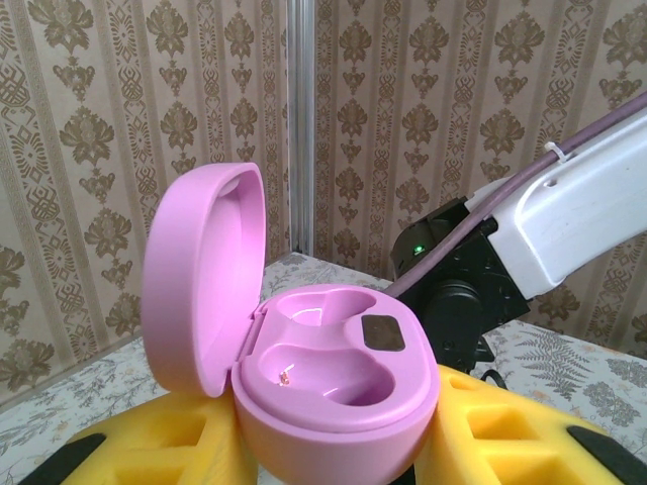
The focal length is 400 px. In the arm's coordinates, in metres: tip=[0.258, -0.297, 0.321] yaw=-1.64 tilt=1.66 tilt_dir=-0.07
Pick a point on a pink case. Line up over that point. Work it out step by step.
Pink case: at (344, 354)
Where the gripper would land: (334, 387)
Error right in the picture ~ 0.002 m
Error up in the picture ~ -0.009 m (as if seen from straight overhead; perspective puts the point's pixel above the landing spot)
Picture right, in the arm's axes = (cos(yaw), sin(yaw)) = (cos(-1.64), sin(-1.64)) = (-0.069, -0.998)
Picture up, in the arm's axes = (-sin(yaw), cos(yaw)) = (0.998, -0.069)
Move = error right * picture right + error up * picture up = 0.002 * (-0.069, -0.998) + (-0.009) * (0.998, -0.069) = (-0.009, -0.001) m
New position = tip + move = (0.258, -0.297) + (-0.009, -0.001) = (0.249, -0.298) m
Length of the move = sqrt((-0.009)**2 + (-0.001)**2) = 0.009 m
Lined up already (within 0.02 m)? 0.009 < 0.02, so yes
